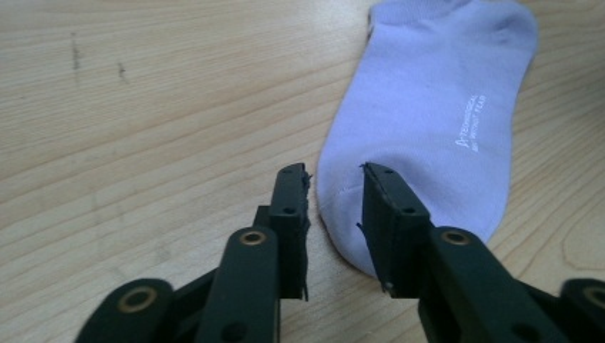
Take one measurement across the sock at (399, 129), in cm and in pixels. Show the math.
Real span ≈ 8.0 cm
Opposite edges: (336, 117), (509, 150)
Span in pixels = √((509 - 336)² + (150 - 117)²) = 176 px
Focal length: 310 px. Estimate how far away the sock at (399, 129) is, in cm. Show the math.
Distance from the camera = focal length · real span / span in pixels = 310 · 8.0 / 176 = 14.1 cm
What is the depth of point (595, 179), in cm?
14.4
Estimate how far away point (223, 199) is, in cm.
13.0
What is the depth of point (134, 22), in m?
0.176
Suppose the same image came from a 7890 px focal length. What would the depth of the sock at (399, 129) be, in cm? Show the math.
Distance from the camera = focal length · real span / span in pixels = 7890 · 8.0 / 176 = 358.6 cm
